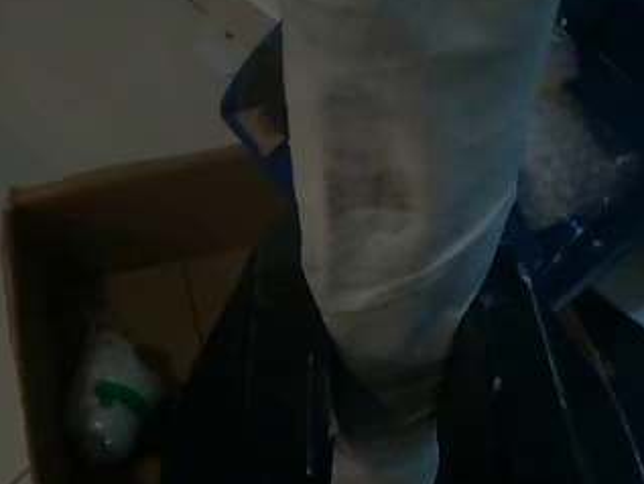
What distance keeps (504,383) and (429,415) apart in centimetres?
2.0

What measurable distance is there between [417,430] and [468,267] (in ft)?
0.09

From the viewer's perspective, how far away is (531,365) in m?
0.07

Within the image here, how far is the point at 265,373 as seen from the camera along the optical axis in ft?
0.22

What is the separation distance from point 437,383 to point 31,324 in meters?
0.62

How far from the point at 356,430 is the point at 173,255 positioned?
0.72 meters

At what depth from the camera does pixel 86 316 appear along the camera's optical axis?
2.497 ft

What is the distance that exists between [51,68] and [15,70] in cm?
4.0

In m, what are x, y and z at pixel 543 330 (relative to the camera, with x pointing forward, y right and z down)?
(0.072, 0.020, 0.008)

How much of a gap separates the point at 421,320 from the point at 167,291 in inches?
28.87

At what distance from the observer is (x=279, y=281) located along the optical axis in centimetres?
7.6

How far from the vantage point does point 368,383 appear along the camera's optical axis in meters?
0.08

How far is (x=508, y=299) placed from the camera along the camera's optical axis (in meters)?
0.07

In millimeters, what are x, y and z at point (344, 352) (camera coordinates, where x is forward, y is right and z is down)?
(75, 2, 10)

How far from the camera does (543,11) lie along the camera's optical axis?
5.9 cm

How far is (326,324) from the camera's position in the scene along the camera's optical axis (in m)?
0.07

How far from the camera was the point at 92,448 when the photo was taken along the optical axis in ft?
2.21

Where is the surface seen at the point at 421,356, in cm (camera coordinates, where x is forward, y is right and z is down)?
(7.6, 0.9, 1.1)
